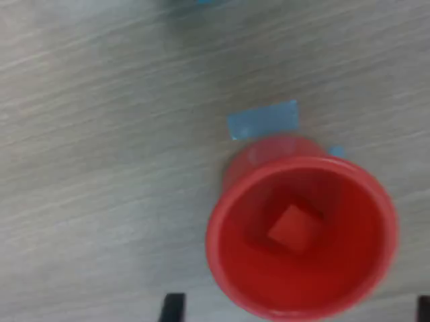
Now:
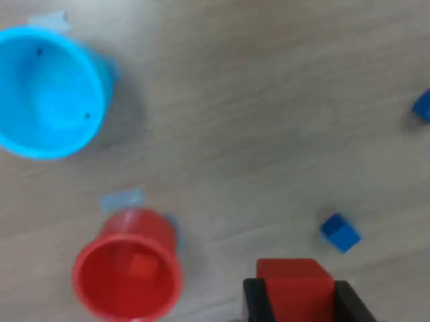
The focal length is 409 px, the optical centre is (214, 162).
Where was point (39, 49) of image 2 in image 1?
out of view
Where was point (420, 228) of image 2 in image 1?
out of view
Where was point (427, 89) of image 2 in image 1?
out of view
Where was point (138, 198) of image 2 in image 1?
[289, 117]
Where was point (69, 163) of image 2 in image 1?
[188, 53]
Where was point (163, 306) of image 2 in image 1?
[358, 288]
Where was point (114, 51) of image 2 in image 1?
out of view
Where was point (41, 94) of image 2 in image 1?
out of view
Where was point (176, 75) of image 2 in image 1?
out of view
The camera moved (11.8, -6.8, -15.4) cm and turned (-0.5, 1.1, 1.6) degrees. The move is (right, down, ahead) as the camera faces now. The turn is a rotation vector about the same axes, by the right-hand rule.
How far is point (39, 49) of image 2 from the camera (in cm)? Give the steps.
In image 1: out of view, so can't triangulate
Depth ≈ 35.4 cm
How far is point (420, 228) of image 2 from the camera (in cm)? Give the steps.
In image 1: out of view, so can't triangulate
Depth ≈ 43.5 cm
